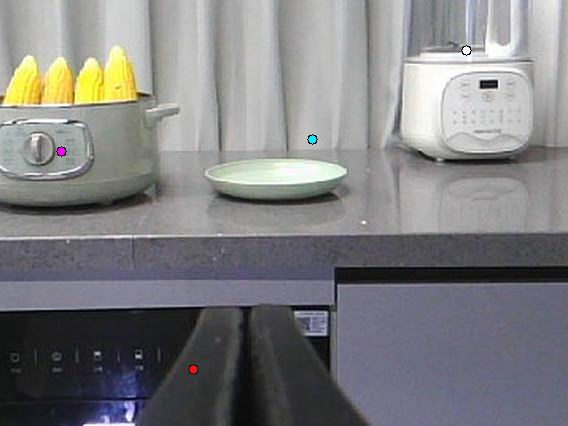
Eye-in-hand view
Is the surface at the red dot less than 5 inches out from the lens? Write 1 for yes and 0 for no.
1
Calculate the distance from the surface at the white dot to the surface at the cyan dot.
13.1 inches
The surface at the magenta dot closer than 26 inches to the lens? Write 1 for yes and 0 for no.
0
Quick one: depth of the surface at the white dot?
52.6 inches
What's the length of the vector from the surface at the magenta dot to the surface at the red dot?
35.1 inches
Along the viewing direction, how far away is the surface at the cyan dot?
59.4 inches
